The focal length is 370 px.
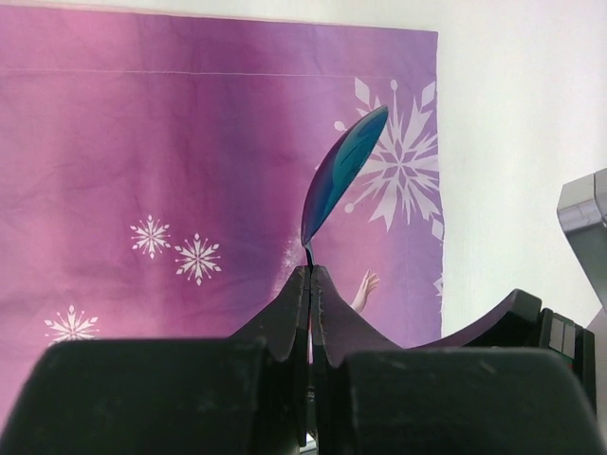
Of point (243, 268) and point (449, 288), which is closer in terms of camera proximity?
point (243, 268)

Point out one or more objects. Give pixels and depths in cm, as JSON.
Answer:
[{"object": "teal spoon", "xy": [343, 170], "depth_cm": 13.6}]

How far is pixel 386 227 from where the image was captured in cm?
39.4

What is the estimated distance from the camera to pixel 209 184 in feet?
1.095

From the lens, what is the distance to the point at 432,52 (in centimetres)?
39.0

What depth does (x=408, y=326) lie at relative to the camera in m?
0.419

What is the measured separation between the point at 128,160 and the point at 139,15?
0.394ft

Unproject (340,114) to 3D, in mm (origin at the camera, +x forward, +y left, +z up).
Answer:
(366, -32, 113)

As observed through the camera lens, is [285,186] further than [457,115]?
No

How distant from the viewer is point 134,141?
311mm

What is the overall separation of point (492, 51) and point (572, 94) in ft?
0.442

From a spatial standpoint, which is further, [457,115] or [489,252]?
[489,252]

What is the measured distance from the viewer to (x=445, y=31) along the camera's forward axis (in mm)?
393

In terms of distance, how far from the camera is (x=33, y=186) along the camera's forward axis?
29.2 cm

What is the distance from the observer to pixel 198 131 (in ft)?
1.072

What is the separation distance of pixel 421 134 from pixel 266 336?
363 mm

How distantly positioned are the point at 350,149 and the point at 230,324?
26.4cm

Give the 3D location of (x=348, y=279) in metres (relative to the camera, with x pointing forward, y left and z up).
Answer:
(0.388, -0.042, -0.053)
